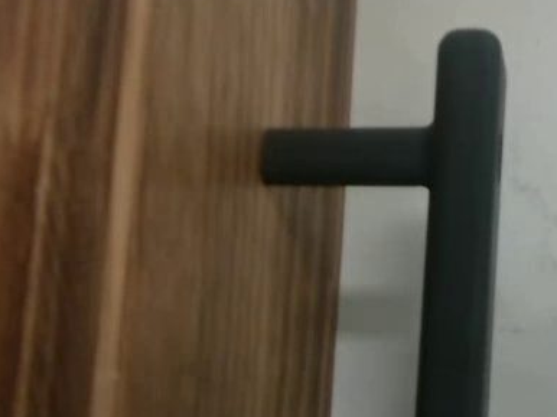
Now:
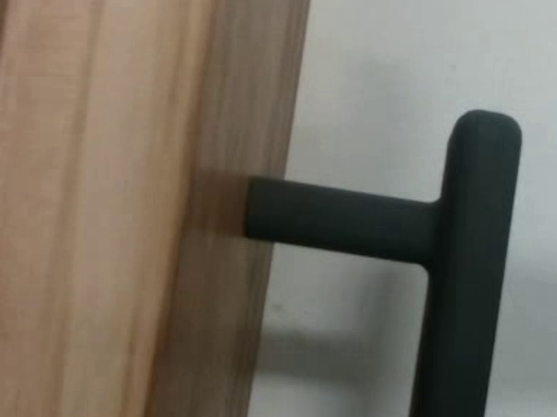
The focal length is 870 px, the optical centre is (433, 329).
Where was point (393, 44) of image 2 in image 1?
out of view
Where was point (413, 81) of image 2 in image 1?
out of view
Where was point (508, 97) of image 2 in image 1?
out of view
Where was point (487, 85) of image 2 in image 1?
out of view
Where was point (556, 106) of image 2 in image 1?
out of view
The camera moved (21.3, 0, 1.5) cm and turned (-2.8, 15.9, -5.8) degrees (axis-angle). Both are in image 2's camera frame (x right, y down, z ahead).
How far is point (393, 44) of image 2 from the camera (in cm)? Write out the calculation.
Match in image 1: out of view, so can't triangulate
Depth by eye ≈ 26.4 cm
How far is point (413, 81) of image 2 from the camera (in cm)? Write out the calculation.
Match in image 1: out of view, so can't triangulate
Depth by eye ≈ 26.4 cm
